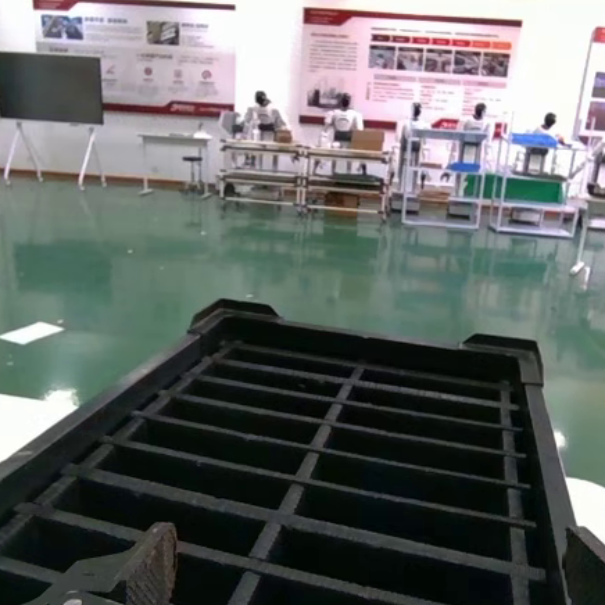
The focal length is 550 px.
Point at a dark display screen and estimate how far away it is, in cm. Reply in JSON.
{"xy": [47, 86], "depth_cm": 614.7}
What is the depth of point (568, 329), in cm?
332.7
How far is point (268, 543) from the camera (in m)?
0.32
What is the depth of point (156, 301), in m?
3.22
